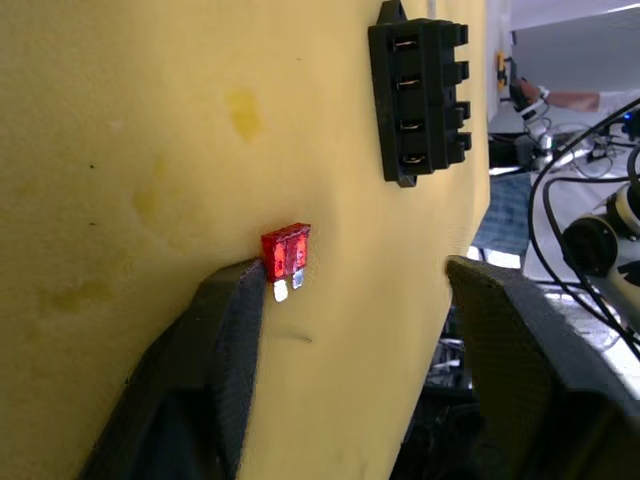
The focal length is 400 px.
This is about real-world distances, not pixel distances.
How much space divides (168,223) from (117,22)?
37 mm

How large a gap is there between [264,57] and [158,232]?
0.06m

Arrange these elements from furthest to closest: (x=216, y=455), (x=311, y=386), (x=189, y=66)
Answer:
(x=311, y=386) → (x=189, y=66) → (x=216, y=455)

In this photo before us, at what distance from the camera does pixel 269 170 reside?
107mm

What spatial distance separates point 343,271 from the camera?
0.477 feet

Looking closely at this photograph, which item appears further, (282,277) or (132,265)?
(282,277)

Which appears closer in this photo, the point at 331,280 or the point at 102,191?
the point at 102,191

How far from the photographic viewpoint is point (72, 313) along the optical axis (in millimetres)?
64

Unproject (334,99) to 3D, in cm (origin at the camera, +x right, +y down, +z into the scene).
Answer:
(0.6, -4.8, 14.2)

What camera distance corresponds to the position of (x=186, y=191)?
0.08 meters

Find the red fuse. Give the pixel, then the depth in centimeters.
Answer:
(285, 251), 10.5 centimeters

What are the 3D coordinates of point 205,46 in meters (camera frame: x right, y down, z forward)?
(-0.025, -0.041, 0.087)

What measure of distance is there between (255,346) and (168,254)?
0.083 feet

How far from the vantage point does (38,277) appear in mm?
60

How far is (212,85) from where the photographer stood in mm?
89

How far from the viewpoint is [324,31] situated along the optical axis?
13.4 cm

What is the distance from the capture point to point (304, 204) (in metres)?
0.12

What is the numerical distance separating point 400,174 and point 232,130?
0.345ft
